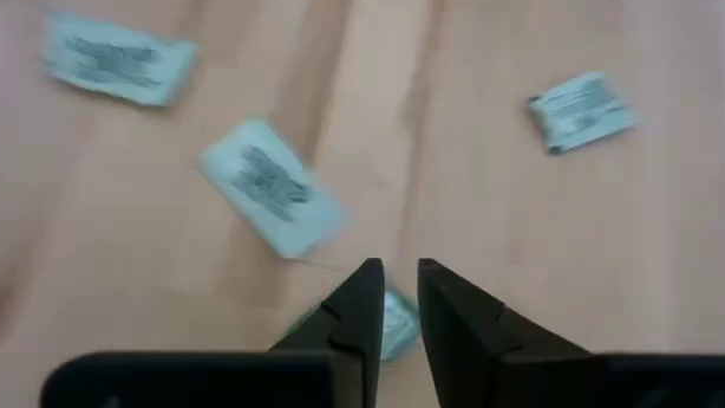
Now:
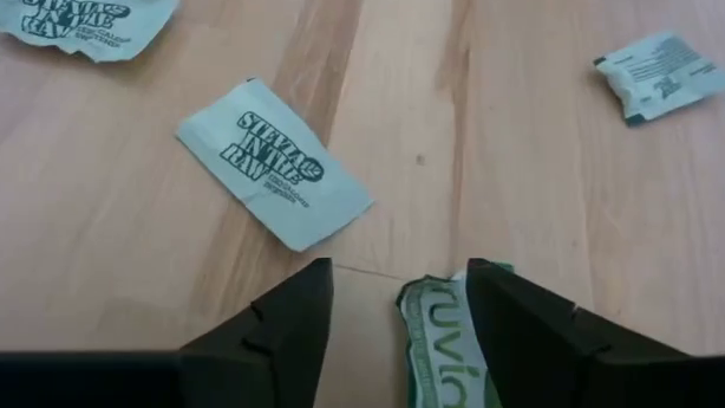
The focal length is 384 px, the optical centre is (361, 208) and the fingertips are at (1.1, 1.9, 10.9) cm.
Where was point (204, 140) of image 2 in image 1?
[219, 169]
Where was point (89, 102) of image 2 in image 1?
[128, 135]
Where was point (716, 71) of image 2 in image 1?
[626, 110]
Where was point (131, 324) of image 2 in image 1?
[173, 306]
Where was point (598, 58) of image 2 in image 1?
[533, 96]
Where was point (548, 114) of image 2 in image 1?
[487, 143]
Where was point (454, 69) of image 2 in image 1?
[415, 106]
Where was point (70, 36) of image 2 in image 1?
[115, 81]
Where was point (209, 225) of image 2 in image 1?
[224, 236]
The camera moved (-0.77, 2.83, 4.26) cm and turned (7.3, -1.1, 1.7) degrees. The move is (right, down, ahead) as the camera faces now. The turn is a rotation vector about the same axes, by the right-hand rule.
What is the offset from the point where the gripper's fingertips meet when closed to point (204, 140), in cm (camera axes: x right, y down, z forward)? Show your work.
Match in image 1: (219, 169)
Lens distortion: small
Without the rotation = (219, 169) rotated by (-7.3, 1.1, -1.7) degrees = (228, 222)
Shift in y = 222 − 140 = 82 px
Pixels from centre = 222 − 208 = 14 px
Depth = (focal length × move down − pixels from centre × move ahead) ÷ shift = (384 × 2.83 − 14 × 4.26) ÷ 82 = (1086.72 − 59.64) ÷ 82 = 1027.08 ÷ 82 = 12.5 cm
Right of the camera = (x − centre x) × depth ÷ focal length = (204 − 361) × 12.5 ÷ 384 = -5.1 cm
Down from the camera = (y − centre y) × depth ÷ focal length = (140 − 208) × 12.5 ÷ 384 = -2.2 cm
Offset = (right, down, depth) − fingertips = (-5.1, -2.2, 12.5) − (1.1, 1.9, 10.9) = (-6.2, -4.1, 1.6) cm
Between the fingers? no
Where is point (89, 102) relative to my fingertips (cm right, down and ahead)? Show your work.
Match in image 1: (128, 135)
Lens distortion: small
Without the rotation = (128, 135) rotated by (-7.3, 1.1, -1.7) degrees = (140, 192)
Shift in y = 192 − 102 = 90 px
Pixels from centre = 192 − 208 = -16 px
Depth = (focal length × move down − pixels from centre × move ahead) ÷ shift = (384 × 2.83 − (-16) × 4.26) ÷ 90 = (1086.72 − (-68.16)) ÷ 90 = 1154.88 ÷ 90 = 12.8 cm
Right of the camera ≈ -9.2 cm
Down from the camera ≈ -3.6 cm
Offset = (right, down, depth) − fingertips = (-9.2, -3.6, 12.8) − (1.1, 1.9, 10.9) = (-10.3, -5.5, 1.9) cm
Between the fingers? no
